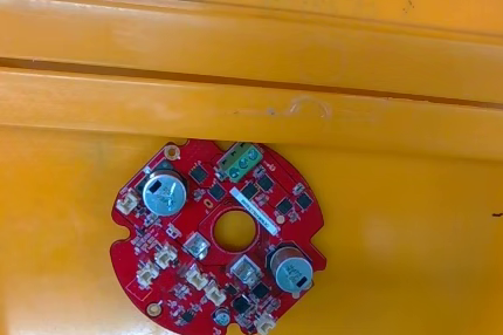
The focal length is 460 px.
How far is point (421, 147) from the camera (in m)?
0.133
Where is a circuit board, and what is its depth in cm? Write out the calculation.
Location: (172, 260)
Endpoints: (124, 239), (310, 239)
Size in pixels = 310 - 124 = 186 px
True size ≈ 8.1 cm
Depth = focal length · true size / size in pixels = 460 · 8.1 / 186 = 20.0 cm
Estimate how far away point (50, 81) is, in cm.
11.8
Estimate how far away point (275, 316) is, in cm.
21.5
